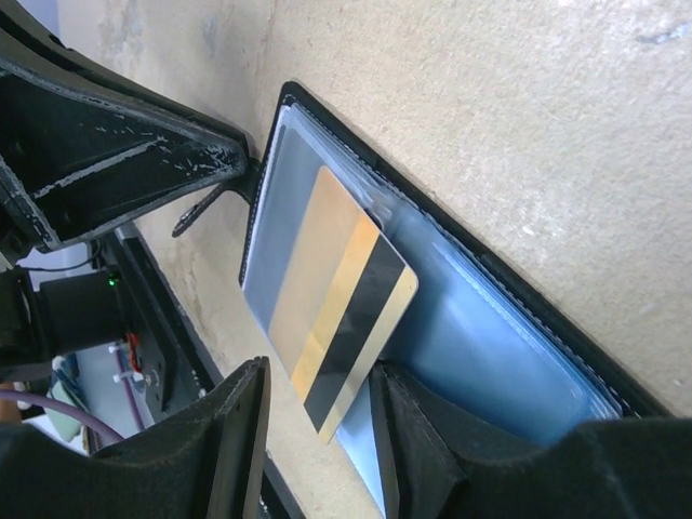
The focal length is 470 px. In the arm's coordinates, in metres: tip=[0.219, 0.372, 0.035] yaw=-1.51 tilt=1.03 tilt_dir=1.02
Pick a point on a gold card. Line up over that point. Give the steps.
Gold card: pixel (348, 287)
Going straight down, the gripper lands at: (344, 341)
Error right in the image ≈ 0.002 m
Error up in the image ≈ 0.019 m
Image right, in the arm's axes = (cos(yaw), sin(yaw)) = (cos(-1.51), sin(-1.51)) = (0.061, -0.998)
Image up, in the arm's axes = (-sin(yaw), cos(yaw)) = (0.998, 0.061)
Move = error right * image right + error up * image up = 0.002 * (0.061, -0.998) + 0.019 * (0.998, 0.061) = (0.019, -0.001) m
Target = tip + move = (0.219, 0.372) + (0.019, -0.001) = (0.238, 0.371) m
Length of the move = sqrt(0.019^2 + (-0.001)^2) = 0.019 m
Already lined up (within 0.02 m)? 0.019 < 0.02, so yes
